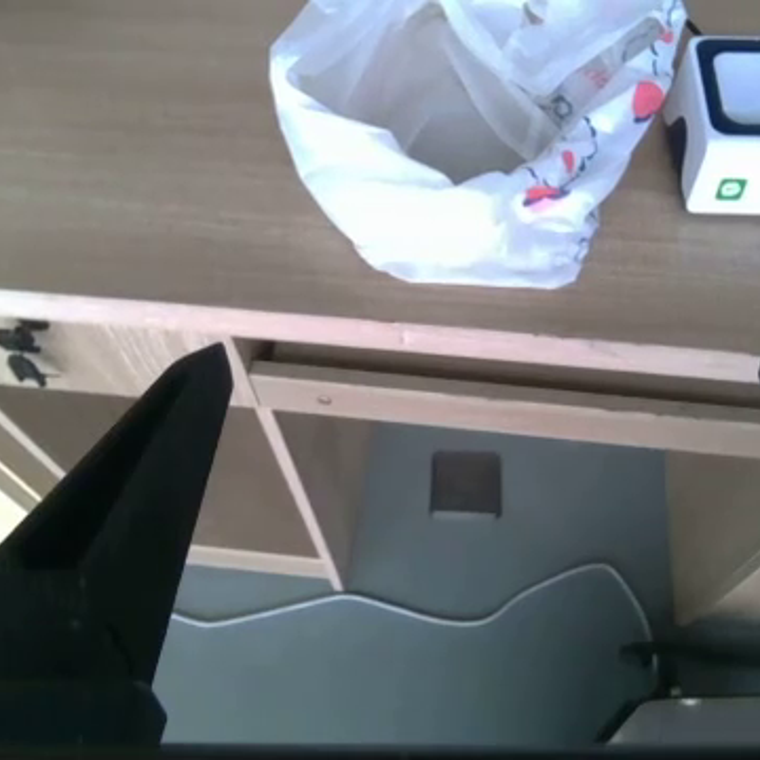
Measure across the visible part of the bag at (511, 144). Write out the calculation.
True size ~ 22.4 cm
Endpoints: (286, 144), (636, 144)
Size in the image = 636 - 286 = 350 px
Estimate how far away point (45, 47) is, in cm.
58.8
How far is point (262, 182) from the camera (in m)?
0.496
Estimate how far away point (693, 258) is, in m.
0.461
